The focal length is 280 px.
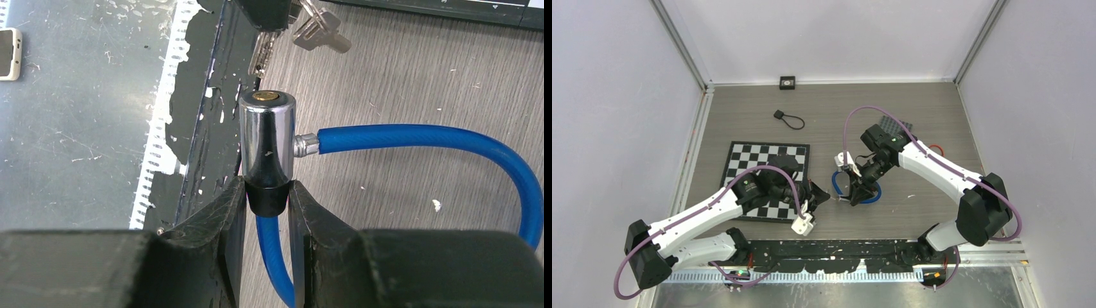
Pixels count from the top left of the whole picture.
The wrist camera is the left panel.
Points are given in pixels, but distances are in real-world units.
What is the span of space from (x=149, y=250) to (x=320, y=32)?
0.101m

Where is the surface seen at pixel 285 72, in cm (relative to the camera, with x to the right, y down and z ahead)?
(1.3, -8.6, 28.7)

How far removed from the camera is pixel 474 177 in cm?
22.9

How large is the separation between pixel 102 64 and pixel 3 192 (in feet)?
0.919

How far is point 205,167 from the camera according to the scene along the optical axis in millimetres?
317

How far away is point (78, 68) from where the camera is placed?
389 millimetres

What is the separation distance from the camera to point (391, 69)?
0.828 ft

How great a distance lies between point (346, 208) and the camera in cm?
26.3

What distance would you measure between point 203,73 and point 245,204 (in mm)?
229

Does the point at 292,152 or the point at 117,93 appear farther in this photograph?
the point at 117,93

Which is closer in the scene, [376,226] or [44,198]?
[376,226]

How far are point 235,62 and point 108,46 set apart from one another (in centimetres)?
19.7

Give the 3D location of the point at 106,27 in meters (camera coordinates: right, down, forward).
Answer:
(-0.226, -0.173, 0.372)

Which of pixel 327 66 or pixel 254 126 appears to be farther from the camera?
pixel 327 66

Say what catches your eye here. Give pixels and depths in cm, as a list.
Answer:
- lock cylinder (267, 137): 11.4 cm

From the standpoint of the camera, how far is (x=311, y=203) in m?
0.108

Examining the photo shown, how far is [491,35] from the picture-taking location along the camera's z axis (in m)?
0.227

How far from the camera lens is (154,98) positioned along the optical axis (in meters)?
0.341
